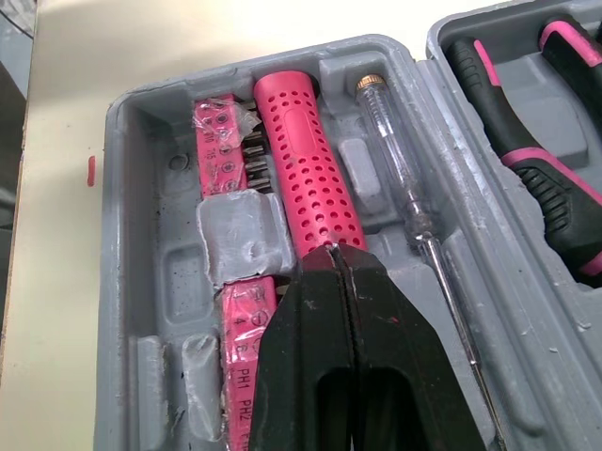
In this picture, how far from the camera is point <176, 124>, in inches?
5.7 in.
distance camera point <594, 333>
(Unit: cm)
8.9 cm.
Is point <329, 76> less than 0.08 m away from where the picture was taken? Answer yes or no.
No.
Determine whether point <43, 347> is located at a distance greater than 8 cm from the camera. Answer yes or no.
Yes.
